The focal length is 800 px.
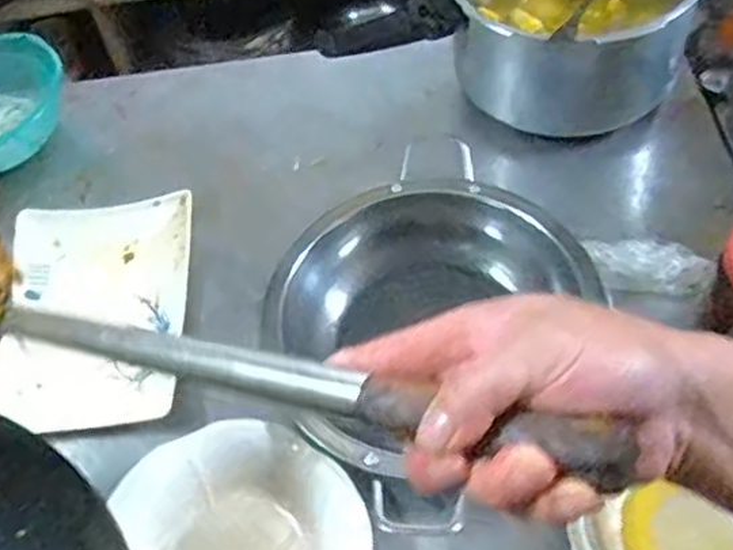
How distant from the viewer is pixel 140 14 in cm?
176.6

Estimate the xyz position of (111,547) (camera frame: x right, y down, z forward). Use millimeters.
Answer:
(-165, 175, 527)

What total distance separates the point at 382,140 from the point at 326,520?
0.469 meters

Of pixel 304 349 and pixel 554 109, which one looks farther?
pixel 554 109

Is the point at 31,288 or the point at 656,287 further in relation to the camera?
the point at 31,288

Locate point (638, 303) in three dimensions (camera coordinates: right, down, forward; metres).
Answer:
(0.243, 0.024, 0.739)

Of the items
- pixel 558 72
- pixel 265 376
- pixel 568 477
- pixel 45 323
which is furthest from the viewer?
pixel 558 72

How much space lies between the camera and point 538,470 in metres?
0.283

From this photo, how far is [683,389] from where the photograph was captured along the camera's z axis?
0.988 feet

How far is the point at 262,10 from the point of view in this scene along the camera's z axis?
182.1 centimetres

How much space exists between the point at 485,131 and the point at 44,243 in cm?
48.5

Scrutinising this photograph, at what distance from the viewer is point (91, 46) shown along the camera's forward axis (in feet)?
5.860

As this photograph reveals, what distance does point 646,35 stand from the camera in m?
0.766

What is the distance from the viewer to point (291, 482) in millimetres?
661

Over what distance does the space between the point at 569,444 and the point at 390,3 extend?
5.521 feet

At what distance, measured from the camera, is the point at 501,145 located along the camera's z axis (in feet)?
2.825

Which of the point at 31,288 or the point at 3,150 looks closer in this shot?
the point at 31,288

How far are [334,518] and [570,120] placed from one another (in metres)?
0.471

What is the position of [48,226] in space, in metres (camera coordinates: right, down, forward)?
(-0.339, -0.052, 0.838)

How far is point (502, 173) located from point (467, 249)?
0.146 metres

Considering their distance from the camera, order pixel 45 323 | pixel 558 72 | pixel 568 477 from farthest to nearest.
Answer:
pixel 558 72
pixel 45 323
pixel 568 477

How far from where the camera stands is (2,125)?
921mm

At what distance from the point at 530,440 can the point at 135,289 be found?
58.1cm
